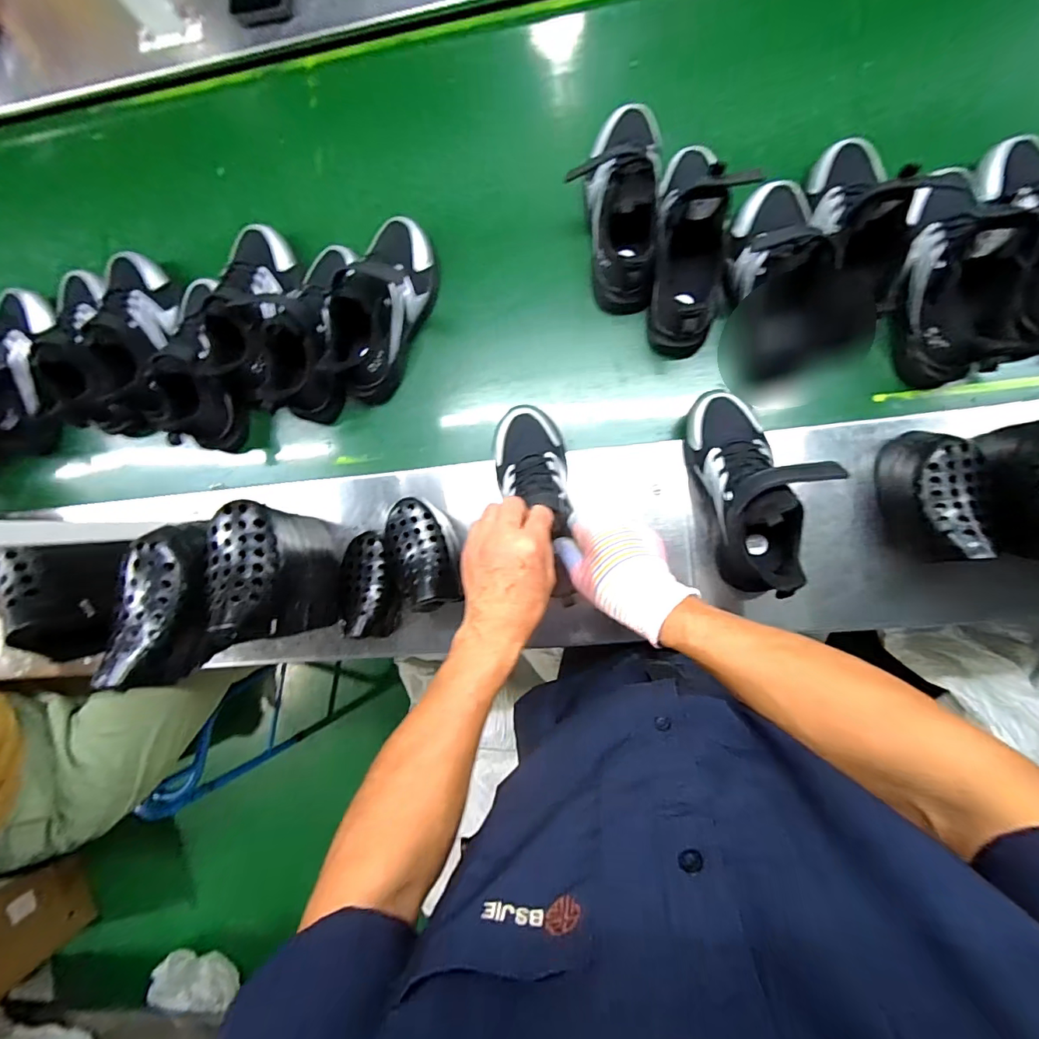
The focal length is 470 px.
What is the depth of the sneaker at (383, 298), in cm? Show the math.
Edge pixels: (418, 224), (347, 393)
Physical span across the view ~ 22.4 cm
Span in the image = sqrt((418 - 347)**2 + (393 - 224)**2) = 183 px
Depth = focal length * physical span / span in the image = 470 * 22.4 / 183 = 57.5 cm
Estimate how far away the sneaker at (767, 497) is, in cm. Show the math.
Edge pixels: (739, 398), (740, 592)
Physical span across the view ~ 20.0 cm
Span in the image = sqrt((740 - 739)**2 + (592 - 398)**2) = 194 px
Depth = focal length * physical span / span in the image = 470 * 20.0 / 194 = 48.5 cm
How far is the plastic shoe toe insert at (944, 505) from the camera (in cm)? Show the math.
Edge pixels: (936, 433), (936, 562)
Physical span across the view ~ 13.1 cm
Span in the image = 562 - 433 = 129 px
Depth = focal length * physical span / span in the image = 470 * 13.1 / 129 = 47.7 cm
